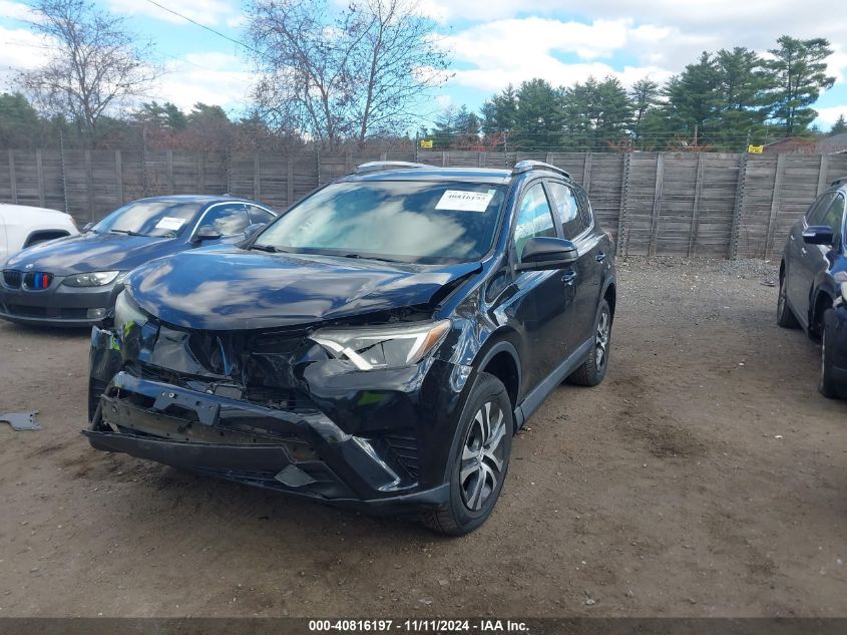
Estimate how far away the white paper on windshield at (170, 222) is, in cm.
762.3
